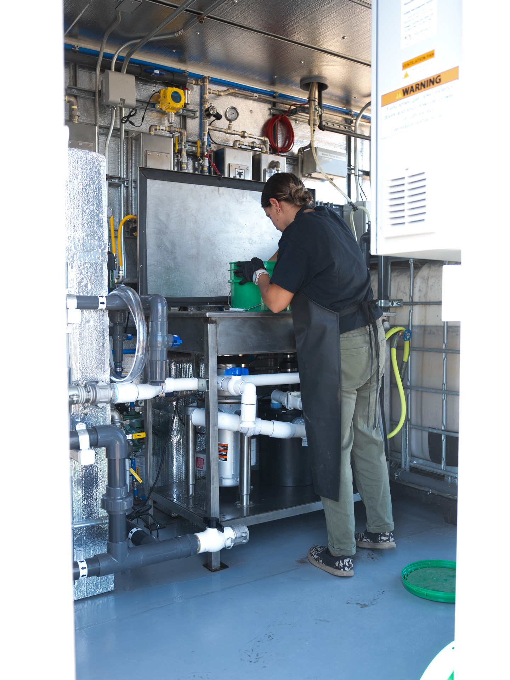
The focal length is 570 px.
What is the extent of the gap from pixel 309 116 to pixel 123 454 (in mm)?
3050

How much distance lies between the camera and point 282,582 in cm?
210

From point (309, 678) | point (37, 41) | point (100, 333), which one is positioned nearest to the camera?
point (37, 41)

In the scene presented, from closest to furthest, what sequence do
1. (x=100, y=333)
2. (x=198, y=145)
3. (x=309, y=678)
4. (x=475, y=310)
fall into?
(x=475, y=310), (x=309, y=678), (x=100, y=333), (x=198, y=145)

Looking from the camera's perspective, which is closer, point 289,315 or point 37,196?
point 37,196

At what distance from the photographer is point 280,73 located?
12.3 feet

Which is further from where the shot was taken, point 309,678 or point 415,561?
point 415,561

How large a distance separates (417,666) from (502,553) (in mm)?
958

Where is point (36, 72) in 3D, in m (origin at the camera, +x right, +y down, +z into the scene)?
(-0.25, -0.30, 0.65)

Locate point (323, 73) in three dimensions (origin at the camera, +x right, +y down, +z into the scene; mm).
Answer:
(447, -1746, 3762)

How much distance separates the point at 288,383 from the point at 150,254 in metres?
0.99

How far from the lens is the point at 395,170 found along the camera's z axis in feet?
3.29

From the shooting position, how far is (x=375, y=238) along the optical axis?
1.07 m

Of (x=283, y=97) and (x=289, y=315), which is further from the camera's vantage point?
(x=283, y=97)

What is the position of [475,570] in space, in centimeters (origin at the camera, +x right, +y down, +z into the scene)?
(33, 34, 85)

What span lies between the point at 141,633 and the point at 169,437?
1158mm

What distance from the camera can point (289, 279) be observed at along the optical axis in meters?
2.09

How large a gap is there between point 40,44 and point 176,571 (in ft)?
6.50

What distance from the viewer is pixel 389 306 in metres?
2.94

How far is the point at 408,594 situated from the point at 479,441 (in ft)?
4.51

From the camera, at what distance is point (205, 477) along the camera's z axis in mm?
2746

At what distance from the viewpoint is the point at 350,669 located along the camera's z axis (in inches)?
61.8

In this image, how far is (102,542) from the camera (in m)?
2.11
